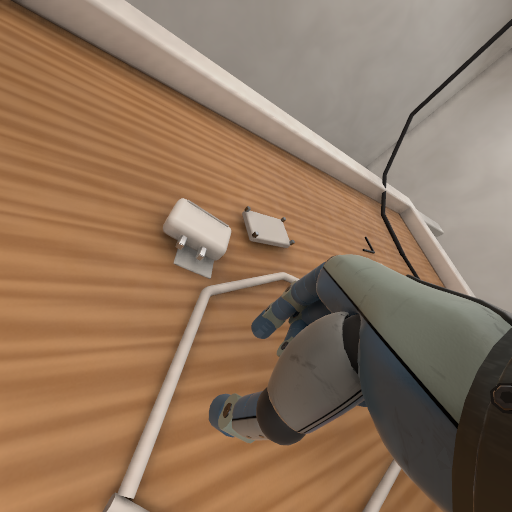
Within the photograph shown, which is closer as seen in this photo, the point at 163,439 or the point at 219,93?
the point at 163,439

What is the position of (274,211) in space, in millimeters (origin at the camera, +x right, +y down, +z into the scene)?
(35, -85, 493)

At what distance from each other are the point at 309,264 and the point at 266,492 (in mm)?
325

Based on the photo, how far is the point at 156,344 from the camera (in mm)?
236

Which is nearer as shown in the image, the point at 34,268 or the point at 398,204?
the point at 34,268

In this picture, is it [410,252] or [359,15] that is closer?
[410,252]

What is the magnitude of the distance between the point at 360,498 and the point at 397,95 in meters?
2.43

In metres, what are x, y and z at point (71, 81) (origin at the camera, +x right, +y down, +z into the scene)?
(-0.241, -0.228, 0.337)

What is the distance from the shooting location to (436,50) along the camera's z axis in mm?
1724

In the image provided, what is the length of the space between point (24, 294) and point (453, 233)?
247.5 cm

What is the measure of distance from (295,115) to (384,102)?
722 millimetres

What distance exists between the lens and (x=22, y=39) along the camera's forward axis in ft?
1.05

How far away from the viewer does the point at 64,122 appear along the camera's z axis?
0.976 feet

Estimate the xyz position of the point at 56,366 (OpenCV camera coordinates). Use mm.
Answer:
(-144, 80, 186)

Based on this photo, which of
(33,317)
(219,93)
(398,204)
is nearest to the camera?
(33,317)

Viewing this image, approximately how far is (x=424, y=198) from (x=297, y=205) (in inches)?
82.87

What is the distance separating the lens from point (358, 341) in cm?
6.9

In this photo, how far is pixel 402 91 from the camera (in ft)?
6.35

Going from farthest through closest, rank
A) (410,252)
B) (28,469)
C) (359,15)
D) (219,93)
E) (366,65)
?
(366,65) > (359,15) > (410,252) > (219,93) > (28,469)

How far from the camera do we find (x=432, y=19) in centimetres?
154.9

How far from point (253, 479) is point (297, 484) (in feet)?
0.18

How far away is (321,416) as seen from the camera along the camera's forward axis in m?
0.07

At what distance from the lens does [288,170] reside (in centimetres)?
63.8
